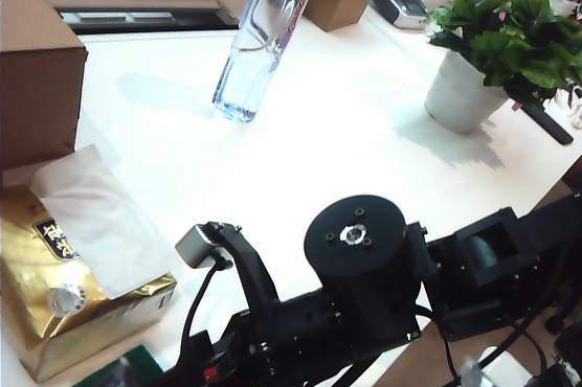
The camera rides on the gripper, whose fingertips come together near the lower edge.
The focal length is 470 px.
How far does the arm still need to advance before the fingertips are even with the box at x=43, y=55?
0.250 meters.

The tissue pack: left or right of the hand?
Left.

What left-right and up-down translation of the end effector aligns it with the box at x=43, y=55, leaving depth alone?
0.190 meters to the left, 0.006 meters up.

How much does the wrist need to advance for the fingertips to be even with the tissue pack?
0.169 meters.

